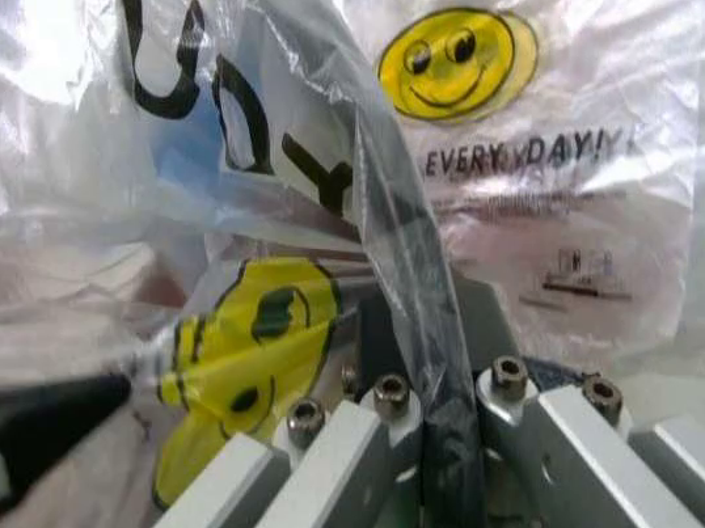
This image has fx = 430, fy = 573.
From this vantage point, how far off is the spot at (533, 211) in mm? Leave out the unit.
Answer: 304
What depth does the camera see the spot at (688, 98) at in mm? Leave out the unit.
Answer: 234
Could you estimate how far the spot at (609, 304) is from the camera in mm? Leave out the unit.
Answer: 276
Range to the spot at (647, 260) in mm? Leave out the unit.
Answer: 257
